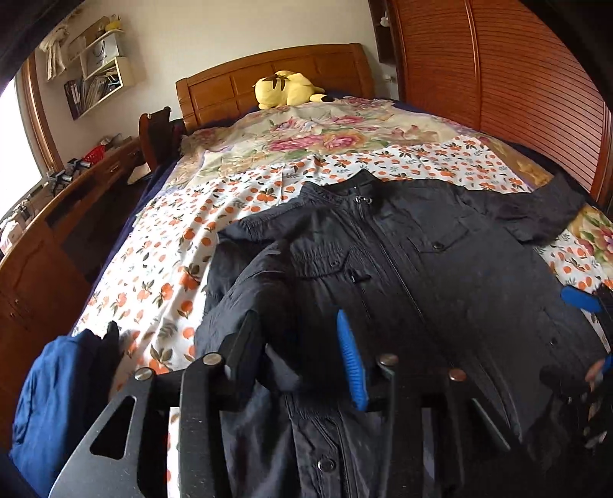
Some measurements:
[request] nearer the camera? point <133, 181> or point <312, 377>
Answer in a sentence.
[reply] Weighing point <133, 181> against point <312, 377> for camera distance, the nearer is point <312, 377>.
[request] Point to the yellow plush toy, then give the depth in mm.
[reply] <287, 88>, 1200 mm
[request] The black zip jacket at pixel <422, 268>: less than 200 mm from camera?
[reply] no
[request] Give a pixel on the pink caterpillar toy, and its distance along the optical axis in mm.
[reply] I can't see the pink caterpillar toy here.
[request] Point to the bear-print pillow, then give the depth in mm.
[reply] I don't see a bear-print pillow.
[request] Is point <378, 251> or point <194, 126> the nearer one? Answer in a sentence.
[reply] Between point <378, 251> and point <194, 126>, the one more in the foreground is point <378, 251>.
[request] Depth difference? the floral bed at pixel <161, 261> vs. point <486, 254>. Report lengths in mm. Answer in a sentence.
[reply] The distance from the camera to the floral bed at pixel <161, 261> minus the distance to point <486, 254> comes out to 155 mm.
